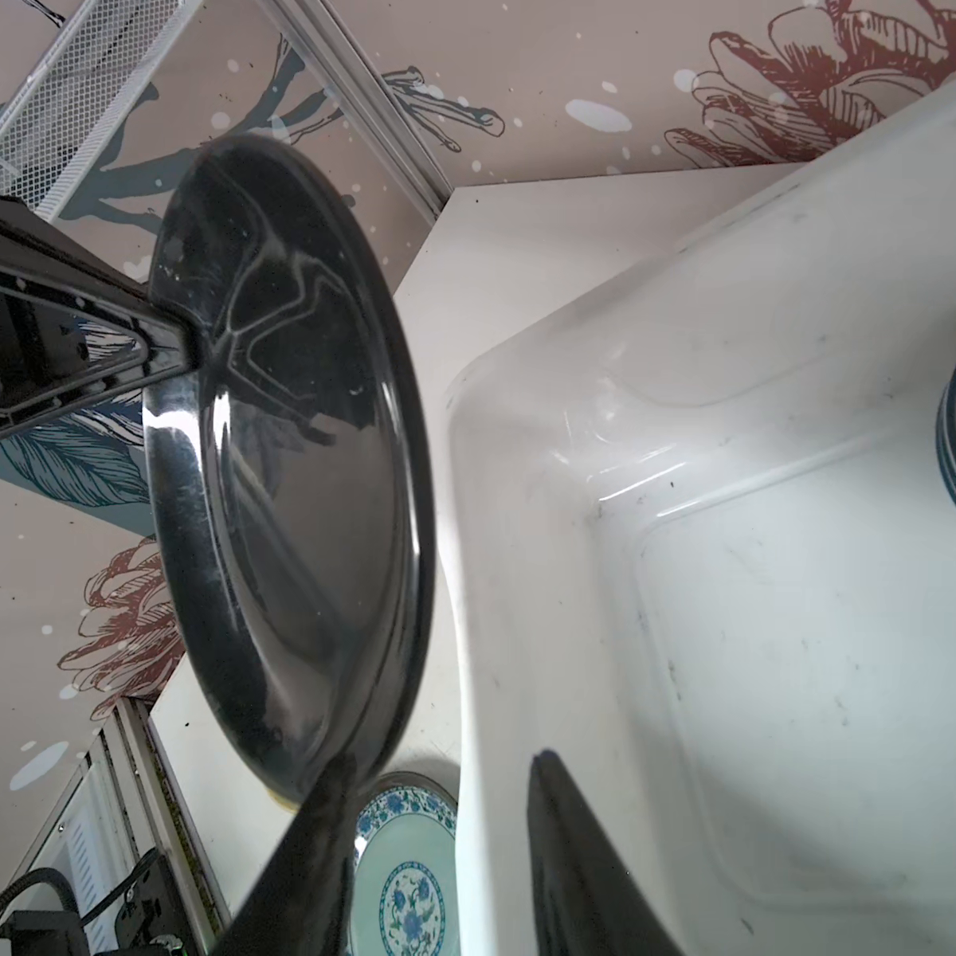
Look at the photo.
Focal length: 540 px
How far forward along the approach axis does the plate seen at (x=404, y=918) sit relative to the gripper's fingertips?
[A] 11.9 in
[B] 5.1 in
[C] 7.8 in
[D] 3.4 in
B
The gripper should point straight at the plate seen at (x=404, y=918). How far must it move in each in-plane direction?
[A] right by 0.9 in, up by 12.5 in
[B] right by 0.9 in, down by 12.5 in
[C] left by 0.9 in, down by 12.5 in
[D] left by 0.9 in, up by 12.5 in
C
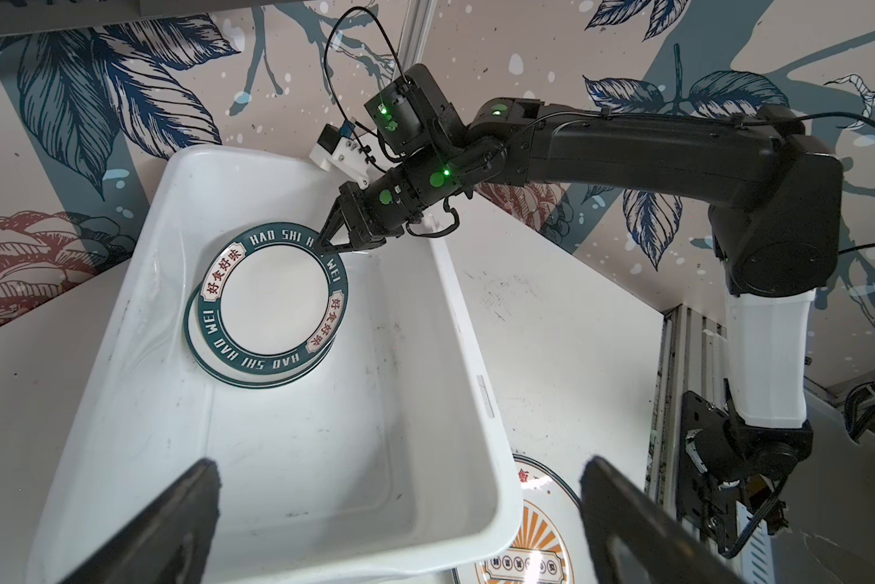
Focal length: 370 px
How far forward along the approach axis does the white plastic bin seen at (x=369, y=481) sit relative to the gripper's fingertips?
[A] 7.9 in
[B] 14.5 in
A
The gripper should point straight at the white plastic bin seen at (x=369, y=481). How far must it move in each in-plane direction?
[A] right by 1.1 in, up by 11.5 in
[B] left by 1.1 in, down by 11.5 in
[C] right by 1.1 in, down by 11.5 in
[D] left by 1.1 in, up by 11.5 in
B
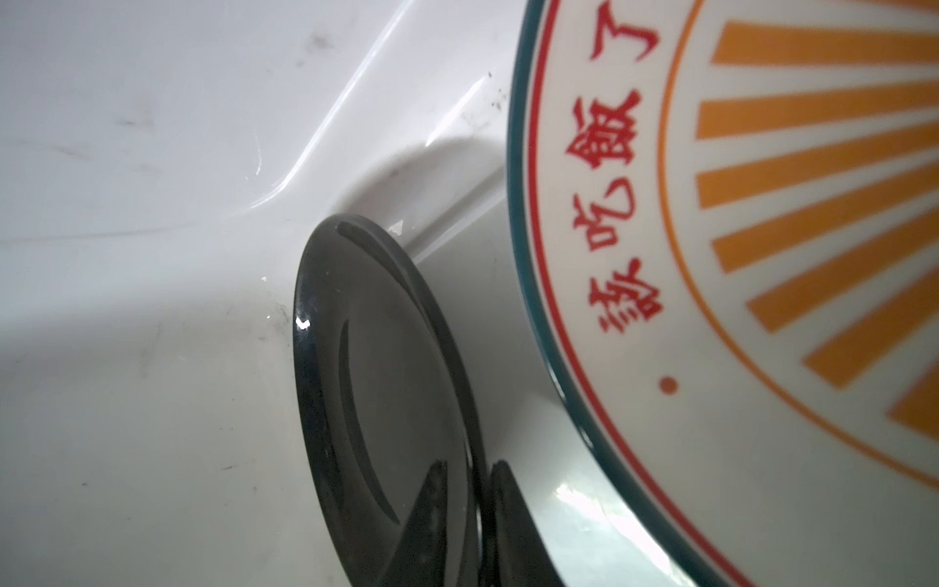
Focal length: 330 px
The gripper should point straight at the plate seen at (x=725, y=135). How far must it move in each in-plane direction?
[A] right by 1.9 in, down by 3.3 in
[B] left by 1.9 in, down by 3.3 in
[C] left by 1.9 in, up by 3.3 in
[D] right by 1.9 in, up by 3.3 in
D
